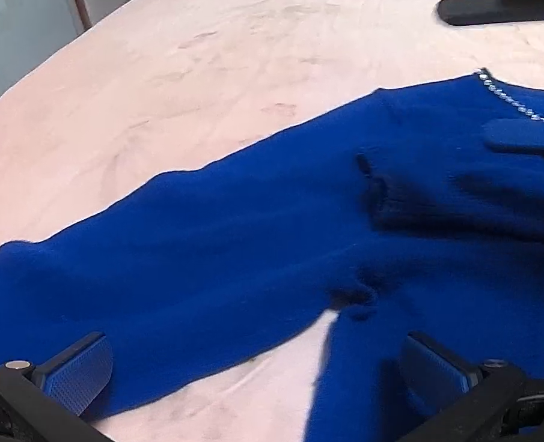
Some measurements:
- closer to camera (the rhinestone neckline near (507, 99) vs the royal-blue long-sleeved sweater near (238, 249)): The royal-blue long-sleeved sweater
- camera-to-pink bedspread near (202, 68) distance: 13.3 inches
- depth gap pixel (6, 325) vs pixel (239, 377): 1.3 inches
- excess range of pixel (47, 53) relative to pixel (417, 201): 37.0 inches
